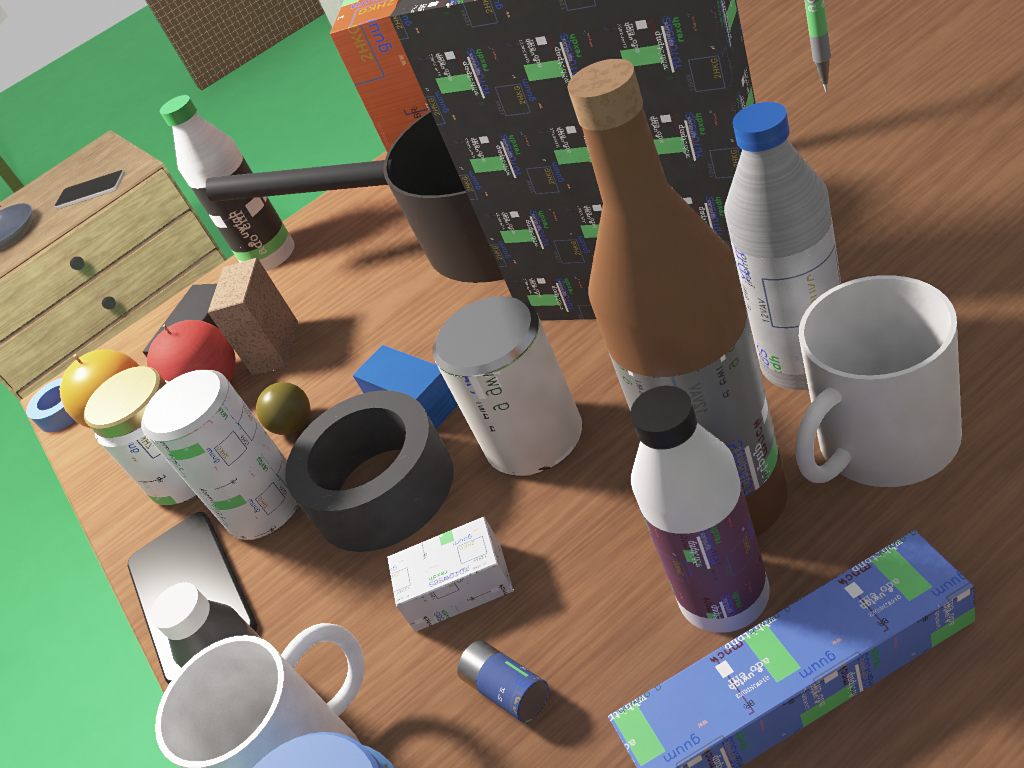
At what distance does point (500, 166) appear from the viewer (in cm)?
71.4

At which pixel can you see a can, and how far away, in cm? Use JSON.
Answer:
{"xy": [221, 453], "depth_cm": 69.1}

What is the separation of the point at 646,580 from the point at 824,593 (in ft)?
0.387

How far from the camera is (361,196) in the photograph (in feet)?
3.484

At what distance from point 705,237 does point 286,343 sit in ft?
1.661

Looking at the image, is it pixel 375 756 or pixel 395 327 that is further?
pixel 395 327

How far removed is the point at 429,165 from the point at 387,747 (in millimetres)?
551

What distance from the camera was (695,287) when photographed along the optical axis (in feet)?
1.597

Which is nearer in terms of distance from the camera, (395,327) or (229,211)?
(395,327)

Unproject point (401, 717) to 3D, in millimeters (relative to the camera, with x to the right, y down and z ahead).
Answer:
(-66, 200, 606)

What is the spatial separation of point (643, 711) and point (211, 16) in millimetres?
3676

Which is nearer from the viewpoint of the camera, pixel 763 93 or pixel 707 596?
pixel 707 596

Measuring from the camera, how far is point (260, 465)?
0.718 m

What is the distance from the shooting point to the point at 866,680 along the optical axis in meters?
0.520

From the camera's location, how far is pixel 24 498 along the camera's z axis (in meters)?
2.348

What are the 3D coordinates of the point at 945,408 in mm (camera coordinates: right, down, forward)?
(245, 14, 571)

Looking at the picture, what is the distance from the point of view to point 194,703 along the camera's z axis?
0.563 m

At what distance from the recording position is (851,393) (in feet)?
1.833
